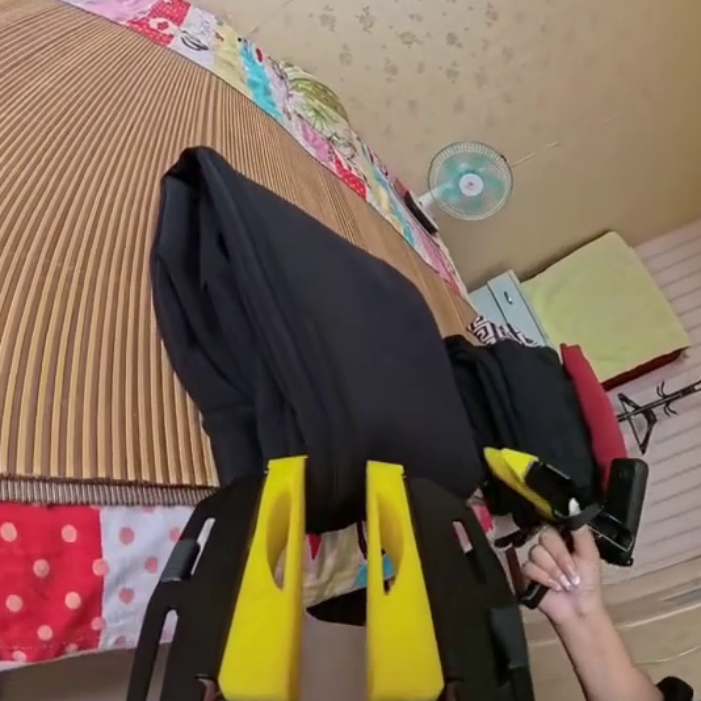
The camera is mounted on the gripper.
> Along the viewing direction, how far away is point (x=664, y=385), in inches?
79.9
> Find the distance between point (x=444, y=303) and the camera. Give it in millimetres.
1187
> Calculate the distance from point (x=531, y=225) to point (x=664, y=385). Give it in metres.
1.379
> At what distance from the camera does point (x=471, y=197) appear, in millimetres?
1671
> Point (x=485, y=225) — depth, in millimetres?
2219
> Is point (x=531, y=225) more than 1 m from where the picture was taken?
yes
